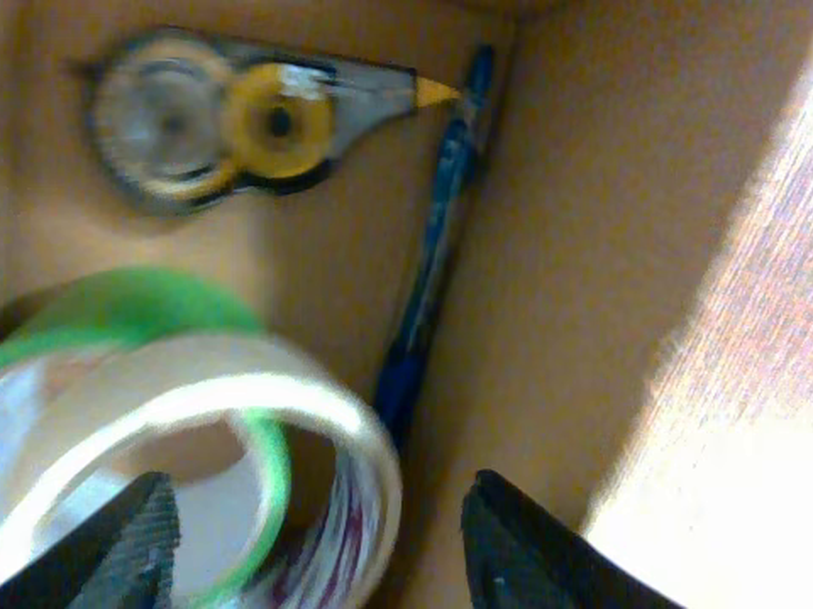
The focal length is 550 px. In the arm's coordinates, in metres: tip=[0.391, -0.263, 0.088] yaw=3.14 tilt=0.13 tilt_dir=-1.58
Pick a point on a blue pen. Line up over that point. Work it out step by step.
Blue pen: pixel (458, 151)
Spot straight below the gripper: (325, 401)
Offset right in the picture ≈ 0.037 m
Offset up in the picture ≈ 0.054 m
Picture right, in the arm's axes = (cos(yaw), sin(yaw)) = (cos(3.14), sin(3.14)) = (-1.000, 0.002)
Picture up, in the arm's axes = (-sin(yaw), cos(yaw)) = (-0.002, -1.000)
Move = offset right × picture right + offset up × picture up = 0.037 × (-1.000, 0.002) + 0.054 × (-0.002, -1.000) = (-0.037, -0.054) m
Goal = tip + move = (0.391, -0.263) + (-0.037, -0.054) = (0.354, -0.317) m
Length of the move = √((-0.037)² + (-0.054)²) = 0.065 m
Lined up before moving (within 0.02 m)? 0.065 ≥ 0.02, so no
